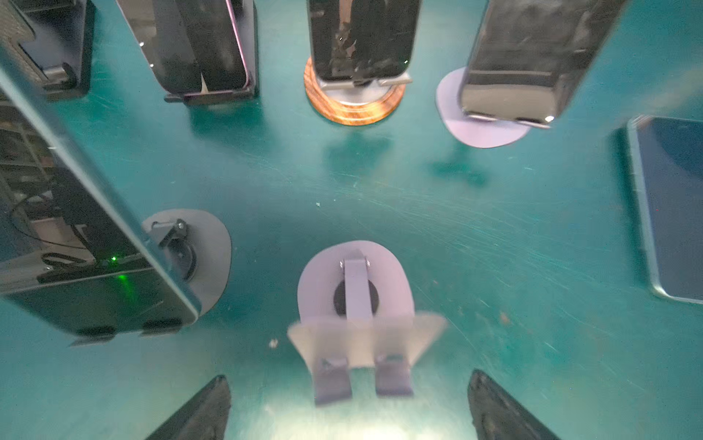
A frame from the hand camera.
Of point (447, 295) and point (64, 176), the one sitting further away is point (447, 295).
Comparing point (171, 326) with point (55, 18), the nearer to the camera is point (171, 326).
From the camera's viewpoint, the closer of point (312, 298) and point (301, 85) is point (312, 298).
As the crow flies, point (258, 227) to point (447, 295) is 15 centimetres.
